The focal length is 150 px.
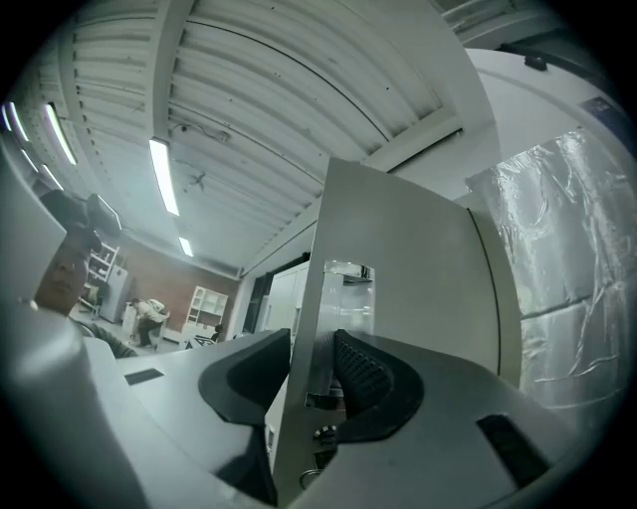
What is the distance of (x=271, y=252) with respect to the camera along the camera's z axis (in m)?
2.643

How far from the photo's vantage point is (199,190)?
1676mm

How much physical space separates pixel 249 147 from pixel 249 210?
988 millimetres

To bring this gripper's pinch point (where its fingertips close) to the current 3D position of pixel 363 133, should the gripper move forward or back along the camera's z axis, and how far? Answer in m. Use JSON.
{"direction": "forward", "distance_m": 0.840}

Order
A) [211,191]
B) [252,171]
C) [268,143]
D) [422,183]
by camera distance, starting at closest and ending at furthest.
[422,183] → [268,143] → [252,171] → [211,191]

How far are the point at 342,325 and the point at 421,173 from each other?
1132 mm

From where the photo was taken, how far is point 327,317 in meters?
0.108

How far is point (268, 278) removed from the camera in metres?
3.465

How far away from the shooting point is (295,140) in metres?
1.075

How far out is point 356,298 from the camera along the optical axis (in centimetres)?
11.2

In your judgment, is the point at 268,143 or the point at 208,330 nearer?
the point at 268,143

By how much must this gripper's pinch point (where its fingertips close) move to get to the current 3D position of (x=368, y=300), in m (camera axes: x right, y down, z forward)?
(0.048, -0.019, 0.004)

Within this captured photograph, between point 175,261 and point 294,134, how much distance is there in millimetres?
5025

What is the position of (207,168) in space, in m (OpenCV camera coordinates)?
(-1.236, -1.023, 1.355)

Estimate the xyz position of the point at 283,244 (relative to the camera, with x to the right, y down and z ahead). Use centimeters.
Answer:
(-49.6, -20.7, 226.4)

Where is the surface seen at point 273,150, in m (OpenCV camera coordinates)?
(-0.383, -0.970, 1.167)

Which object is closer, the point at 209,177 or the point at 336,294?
the point at 336,294

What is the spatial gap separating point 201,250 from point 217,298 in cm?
157.5

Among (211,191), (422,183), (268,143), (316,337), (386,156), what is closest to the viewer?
(316,337)

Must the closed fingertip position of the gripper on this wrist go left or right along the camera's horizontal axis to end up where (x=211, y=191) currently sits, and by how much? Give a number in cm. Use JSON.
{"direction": "left", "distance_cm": 139.6}

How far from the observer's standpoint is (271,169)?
136.1 centimetres

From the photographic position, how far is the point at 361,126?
89.7 centimetres

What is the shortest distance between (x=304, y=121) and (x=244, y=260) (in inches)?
150.25

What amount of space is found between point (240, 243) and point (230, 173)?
182.3 centimetres

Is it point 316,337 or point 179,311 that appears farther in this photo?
point 179,311

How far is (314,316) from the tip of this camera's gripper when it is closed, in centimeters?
1.1

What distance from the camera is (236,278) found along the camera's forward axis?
461.3cm
